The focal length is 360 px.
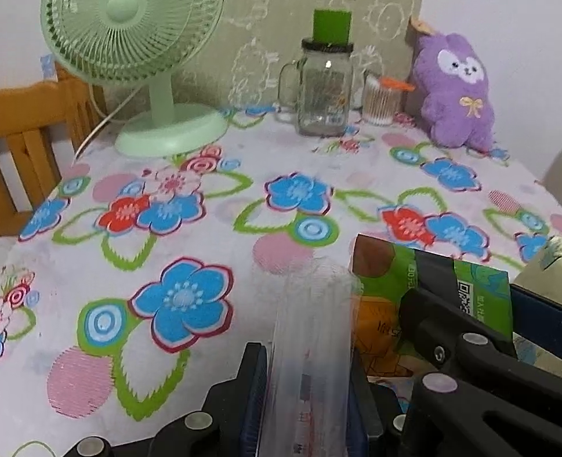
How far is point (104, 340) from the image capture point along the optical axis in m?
0.23

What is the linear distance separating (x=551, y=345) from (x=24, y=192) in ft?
2.85

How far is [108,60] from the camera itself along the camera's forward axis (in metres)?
0.34

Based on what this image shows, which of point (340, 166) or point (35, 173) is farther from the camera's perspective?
point (35, 173)

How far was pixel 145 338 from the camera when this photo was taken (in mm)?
238

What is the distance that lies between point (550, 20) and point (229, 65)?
2.171ft

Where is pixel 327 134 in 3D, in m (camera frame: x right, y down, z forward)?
(0.067, -0.138, 0.505)

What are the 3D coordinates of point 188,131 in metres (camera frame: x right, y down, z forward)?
(-0.130, -0.136, 0.476)

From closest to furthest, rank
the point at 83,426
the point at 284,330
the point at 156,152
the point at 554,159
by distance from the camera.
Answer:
the point at 284,330 < the point at 83,426 < the point at 156,152 < the point at 554,159

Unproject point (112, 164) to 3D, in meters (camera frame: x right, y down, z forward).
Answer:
(-0.233, -0.092, 0.451)

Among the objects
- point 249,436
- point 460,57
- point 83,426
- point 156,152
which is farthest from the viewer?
point 460,57

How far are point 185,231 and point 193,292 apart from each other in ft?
0.27

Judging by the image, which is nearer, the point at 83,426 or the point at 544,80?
the point at 83,426

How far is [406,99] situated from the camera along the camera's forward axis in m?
0.61

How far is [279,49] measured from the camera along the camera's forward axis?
0.56 meters

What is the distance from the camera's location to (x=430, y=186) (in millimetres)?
413

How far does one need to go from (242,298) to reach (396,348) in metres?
0.17

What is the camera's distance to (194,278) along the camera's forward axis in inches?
11.30

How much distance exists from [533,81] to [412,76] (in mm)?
319

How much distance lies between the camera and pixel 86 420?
0.602 feet

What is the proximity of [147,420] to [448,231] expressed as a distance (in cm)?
32.4

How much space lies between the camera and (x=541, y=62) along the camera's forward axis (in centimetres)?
55.1

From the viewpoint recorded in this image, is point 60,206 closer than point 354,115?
Yes
